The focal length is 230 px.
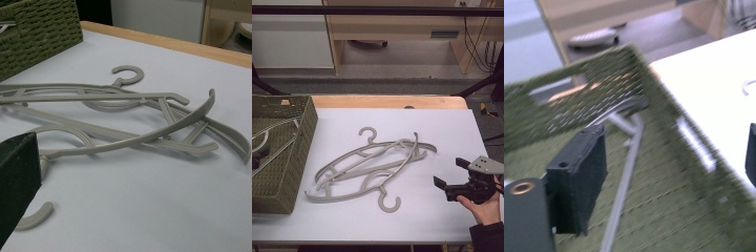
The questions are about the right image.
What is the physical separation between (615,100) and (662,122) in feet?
0.326

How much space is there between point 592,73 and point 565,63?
3.789 feet

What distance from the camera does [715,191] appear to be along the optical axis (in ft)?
0.724

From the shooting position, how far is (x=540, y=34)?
127.5cm

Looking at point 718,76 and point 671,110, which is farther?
point 718,76

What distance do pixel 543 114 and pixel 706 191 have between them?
26.7cm

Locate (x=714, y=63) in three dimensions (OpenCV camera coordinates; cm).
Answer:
(18.4, -13.6, 47.8)

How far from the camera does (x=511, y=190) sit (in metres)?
0.070

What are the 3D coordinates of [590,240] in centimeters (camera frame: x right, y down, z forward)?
(-4.5, 13.2, 26.8)

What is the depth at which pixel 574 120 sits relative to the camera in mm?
393

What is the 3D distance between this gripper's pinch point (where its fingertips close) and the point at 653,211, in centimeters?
19.3

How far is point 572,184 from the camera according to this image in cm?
7.2

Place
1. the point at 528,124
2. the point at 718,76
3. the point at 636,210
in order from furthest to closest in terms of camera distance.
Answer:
the point at 718,76 > the point at 528,124 > the point at 636,210

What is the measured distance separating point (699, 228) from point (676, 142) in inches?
4.18

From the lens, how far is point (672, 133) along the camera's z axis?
300mm

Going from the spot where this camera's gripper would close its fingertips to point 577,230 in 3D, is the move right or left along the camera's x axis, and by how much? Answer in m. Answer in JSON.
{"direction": "left", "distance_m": 0.039}

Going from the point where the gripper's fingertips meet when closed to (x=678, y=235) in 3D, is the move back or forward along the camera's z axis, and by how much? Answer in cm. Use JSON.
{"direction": "forward", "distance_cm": 14.1}

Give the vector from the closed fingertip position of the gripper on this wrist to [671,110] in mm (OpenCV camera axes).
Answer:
(27, -24, 155)

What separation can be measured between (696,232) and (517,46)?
1.332 m

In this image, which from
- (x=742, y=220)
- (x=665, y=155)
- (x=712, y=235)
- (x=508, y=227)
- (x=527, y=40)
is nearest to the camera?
(x=508, y=227)

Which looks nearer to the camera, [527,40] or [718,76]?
[718,76]

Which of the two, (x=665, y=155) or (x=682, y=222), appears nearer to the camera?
(x=682, y=222)

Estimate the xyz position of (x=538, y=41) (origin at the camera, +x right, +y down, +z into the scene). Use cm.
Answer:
(-49.9, -46.3, 129.1)

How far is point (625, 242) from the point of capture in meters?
0.258

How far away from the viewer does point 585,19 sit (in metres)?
1.351

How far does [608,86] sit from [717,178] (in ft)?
0.784

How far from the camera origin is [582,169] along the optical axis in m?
0.078
